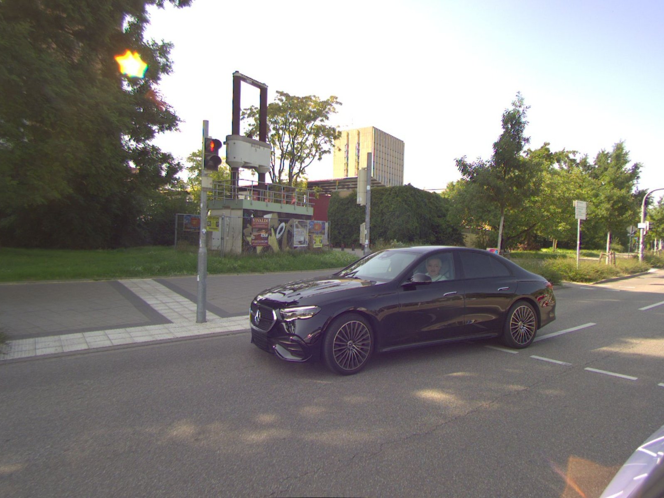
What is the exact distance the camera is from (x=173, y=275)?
12.4 metres

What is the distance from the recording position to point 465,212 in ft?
106

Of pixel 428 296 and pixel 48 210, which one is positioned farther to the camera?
pixel 48 210

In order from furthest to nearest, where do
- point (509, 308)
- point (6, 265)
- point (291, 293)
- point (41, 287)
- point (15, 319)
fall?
point (6, 265)
point (41, 287)
point (15, 319)
point (509, 308)
point (291, 293)

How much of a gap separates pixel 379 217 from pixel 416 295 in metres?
34.1

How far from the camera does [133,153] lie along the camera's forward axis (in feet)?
49.3

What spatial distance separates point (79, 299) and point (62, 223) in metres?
12.6

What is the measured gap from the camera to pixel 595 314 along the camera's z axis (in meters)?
8.99

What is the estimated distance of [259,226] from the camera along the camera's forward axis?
58.0 feet

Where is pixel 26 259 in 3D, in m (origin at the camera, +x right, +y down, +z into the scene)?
(-10.31, 0.34, 13.61)

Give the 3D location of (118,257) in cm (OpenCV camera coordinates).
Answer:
(-803, 30, 1532)

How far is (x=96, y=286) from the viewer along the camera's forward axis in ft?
33.2

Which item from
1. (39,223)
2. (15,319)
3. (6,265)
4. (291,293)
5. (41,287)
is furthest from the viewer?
(39,223)

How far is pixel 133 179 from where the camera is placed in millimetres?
14859

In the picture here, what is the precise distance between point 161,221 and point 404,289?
22.9m

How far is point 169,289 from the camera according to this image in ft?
33.4

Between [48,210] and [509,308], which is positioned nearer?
[509,308]

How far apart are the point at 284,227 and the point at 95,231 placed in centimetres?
989

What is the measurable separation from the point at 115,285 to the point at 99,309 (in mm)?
2865

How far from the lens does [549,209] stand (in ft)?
99.5

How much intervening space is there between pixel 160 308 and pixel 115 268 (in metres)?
5.42

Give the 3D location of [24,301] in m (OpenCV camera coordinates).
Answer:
(-6.22, 1.02, 8.18)

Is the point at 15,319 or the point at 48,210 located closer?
the point at 15,319
